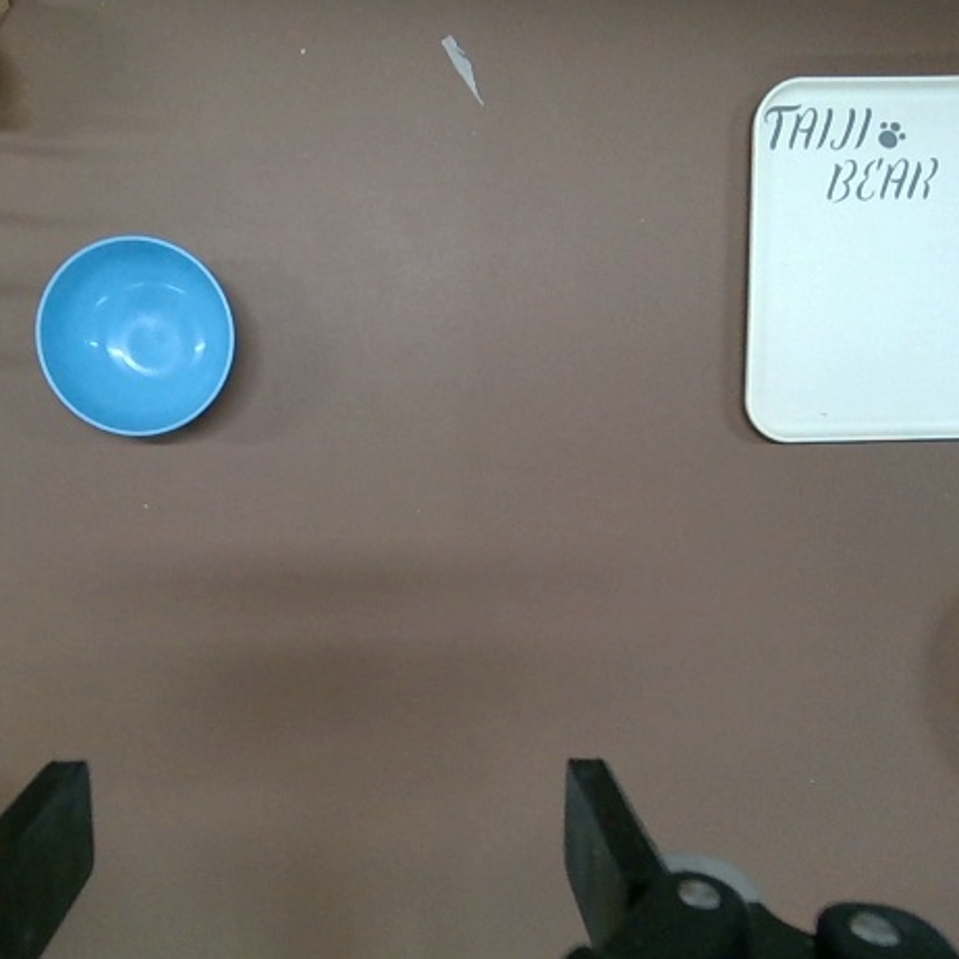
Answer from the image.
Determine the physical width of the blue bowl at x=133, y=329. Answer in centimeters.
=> ~13.3cm
